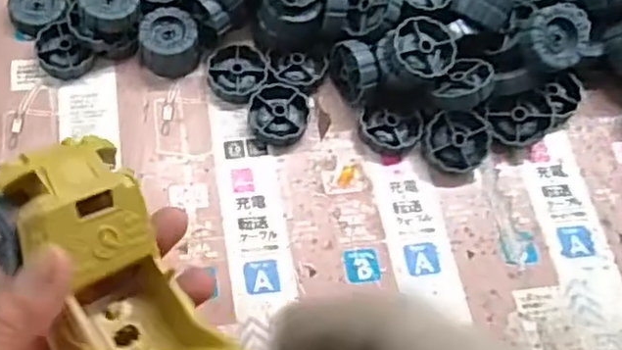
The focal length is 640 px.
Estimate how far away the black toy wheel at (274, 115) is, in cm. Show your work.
Edges: (276, 81), (276, 149)
Real span ≈ 4.3 cm
Span in pixels = 149 − 81 = 68 px
Depth = focal length × real span ÷ span in pixels = 640 × 4.3 ÷ 68 = 40.5 cm
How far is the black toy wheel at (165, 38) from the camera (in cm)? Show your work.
Edges: (171, 6), (171, 79)
Real span ≈ 4.8 cm
Span in pixels = 79 − 6 = 73 px
Depth = focal length × real span ÷ span in pixels = 640 × 4.8 ÷ 73 = 42.1 cm
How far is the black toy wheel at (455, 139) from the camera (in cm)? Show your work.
Edges: (420, 144), (491, 144)
Real span ≈ 4.4 cm
Span in pixels = 491 − 420 = 71 px
Depth = focal length × real span ÷ span in pixels = 640 × 4.4 ÷ 71 = 39.7 cm
